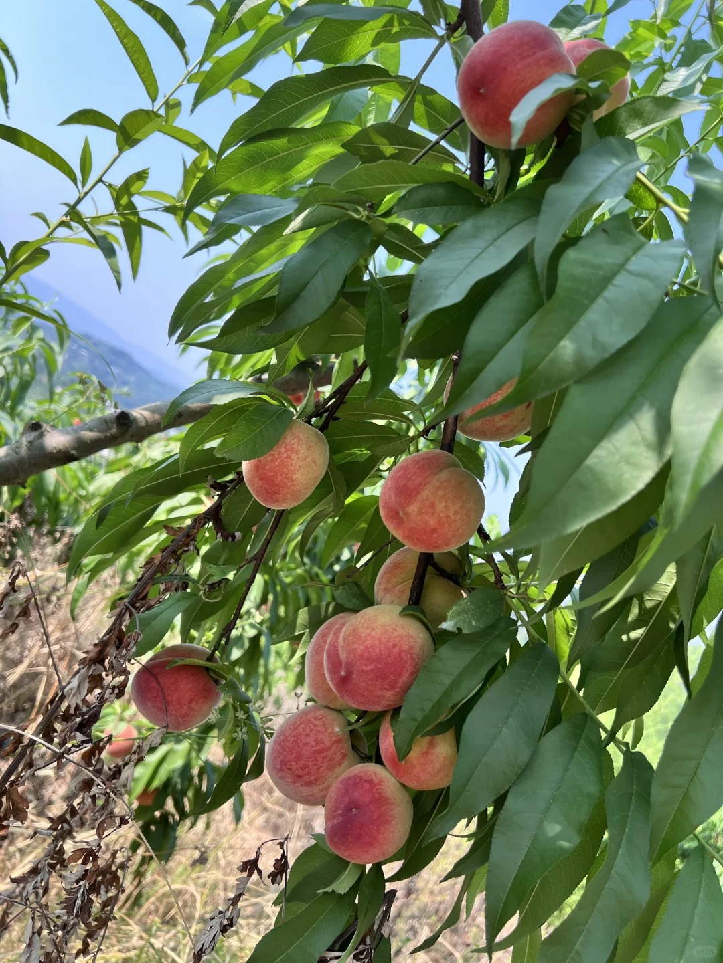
<question>need width of the peach at pixel [512, 82]</question>
<answer>0.071 meters</answer>
<question>If you measured straight from the green leaf at pixel [543, 816] to the peach at pixel [512, 82] with a ruler, what would you get?</question>
<answer>0.385 meters</answer>
<question>What's the z-distance of the green leaf at pixel [543, 816] from the camera?</question>
<answer>0.536 meters</answer>
<question>0.086 meters of clearance, enough for the green leaf at pixel [543, 816]?</question>
<answer>Yes</answer>
